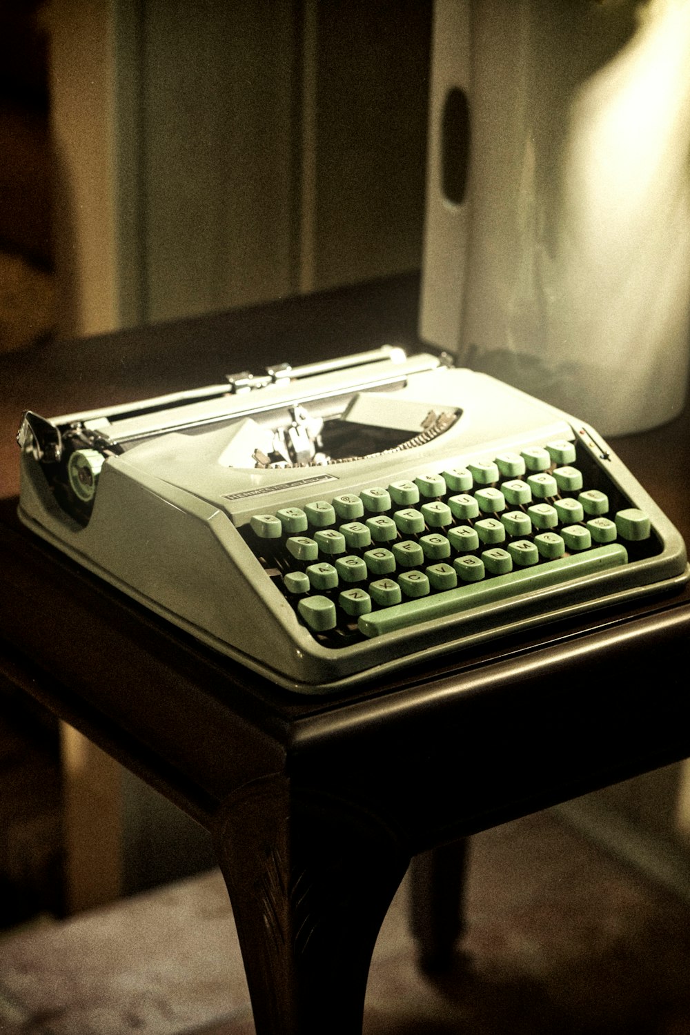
1. Depth-wise, the dark oval slot or the space bar: which comes first?
The space bar is closer.
2. For my depth test, please say which of the curved table leg at pixel [437, 902] and the typewriter brand label is the farther object.
Farther: the curved table leg
3. Width of the dark oval slot please. Roughly is fine.
Around 2 cm, I'd say.
4. What's the camera's distance to the typewriter keyboard? Roughly is fine.
It's about 113 cm away.
5. What is the longest measurement of the dark oval slot? Roughly is fine.
Around 9 cm long.
